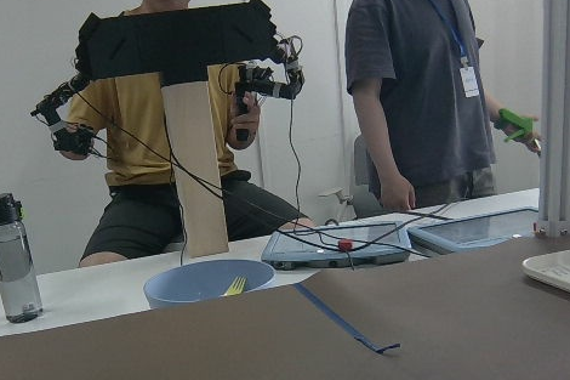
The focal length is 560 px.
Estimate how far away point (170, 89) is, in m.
1.233
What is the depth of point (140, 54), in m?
1.199
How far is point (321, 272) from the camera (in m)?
0.770
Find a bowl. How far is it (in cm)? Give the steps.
Position in the image: (201, 281)
Endpoints: (144, 292), (271, 267)
Apparent size = √((271 − 144)² + (292 − 267)²) = 129 px
Actual size ≈ 19.6 cm
Depth = focal length × actual size ÷ apparent size = 560 × 19.6 ÷ 129 = 85.1 cm
